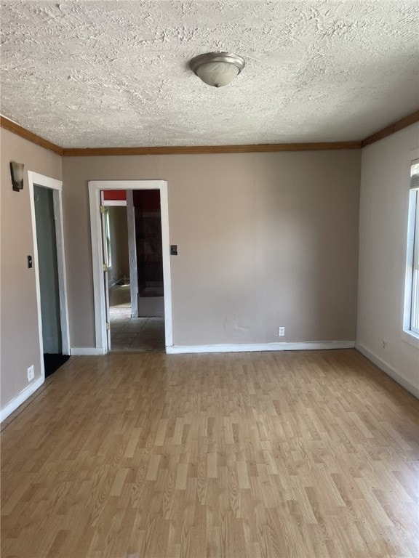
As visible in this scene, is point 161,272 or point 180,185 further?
point 161,272

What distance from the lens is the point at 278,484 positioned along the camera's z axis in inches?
87.2

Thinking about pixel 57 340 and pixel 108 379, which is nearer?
pixel 108 379

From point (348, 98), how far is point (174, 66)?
137 cm

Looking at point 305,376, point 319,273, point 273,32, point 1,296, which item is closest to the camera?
point 273,32

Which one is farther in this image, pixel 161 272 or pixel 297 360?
pixel 161 272

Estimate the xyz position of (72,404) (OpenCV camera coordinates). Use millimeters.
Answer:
(-1202, 1100, 3307)

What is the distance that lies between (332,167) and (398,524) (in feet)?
11.7

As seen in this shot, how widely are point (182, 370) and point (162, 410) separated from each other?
0.89 metres

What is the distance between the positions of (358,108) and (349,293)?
2.20 m

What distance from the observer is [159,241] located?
24.1 ft

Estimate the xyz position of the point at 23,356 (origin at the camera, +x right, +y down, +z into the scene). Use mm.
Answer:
(-1649, 688, 3348)

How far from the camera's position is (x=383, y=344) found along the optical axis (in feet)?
12.7

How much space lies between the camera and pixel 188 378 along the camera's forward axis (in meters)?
3.82

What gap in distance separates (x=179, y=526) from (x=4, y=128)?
3.12 m

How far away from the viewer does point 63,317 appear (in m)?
4.48

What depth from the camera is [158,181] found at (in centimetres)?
438

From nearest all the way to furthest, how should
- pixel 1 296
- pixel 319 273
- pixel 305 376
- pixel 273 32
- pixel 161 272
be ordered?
pixel 273 32 < pixel 1 296 < pixel 305 376 < pixel 319 273 < pixel 161 272

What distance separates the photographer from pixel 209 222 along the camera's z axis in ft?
14.5

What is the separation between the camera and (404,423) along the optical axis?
2.85m

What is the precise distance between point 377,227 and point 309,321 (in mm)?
1330

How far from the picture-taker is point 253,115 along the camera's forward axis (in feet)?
10.4

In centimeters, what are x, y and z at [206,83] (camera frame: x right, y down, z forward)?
(-2, -117, 227)
